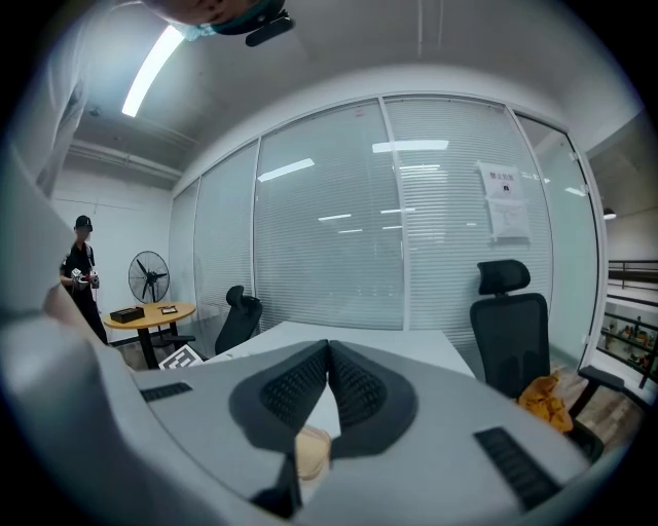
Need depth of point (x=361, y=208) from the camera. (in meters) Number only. 0.874
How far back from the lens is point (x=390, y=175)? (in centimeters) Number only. 81.6
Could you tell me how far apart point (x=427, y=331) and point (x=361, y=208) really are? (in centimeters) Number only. 80.0
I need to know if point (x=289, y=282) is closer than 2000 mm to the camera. yes
